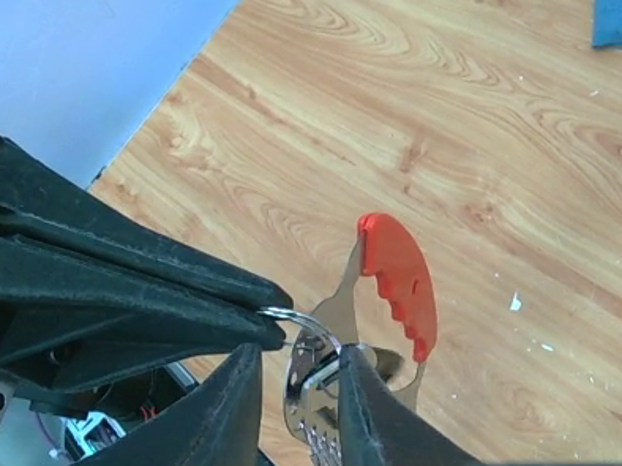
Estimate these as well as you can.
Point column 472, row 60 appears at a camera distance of 578 millimetres.
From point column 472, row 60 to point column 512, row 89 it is 52 millimetres.
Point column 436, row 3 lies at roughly 623 millimetres from the camera.
